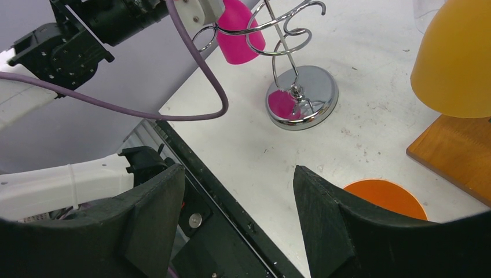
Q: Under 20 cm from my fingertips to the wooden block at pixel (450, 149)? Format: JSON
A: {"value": false}
